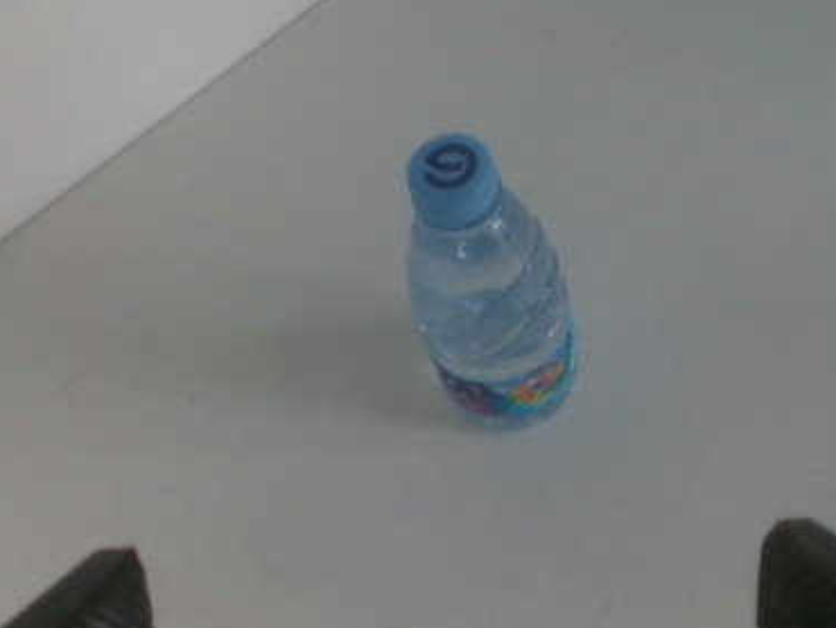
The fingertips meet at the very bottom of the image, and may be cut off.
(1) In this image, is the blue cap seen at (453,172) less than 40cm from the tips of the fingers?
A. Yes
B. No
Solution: A. Yes
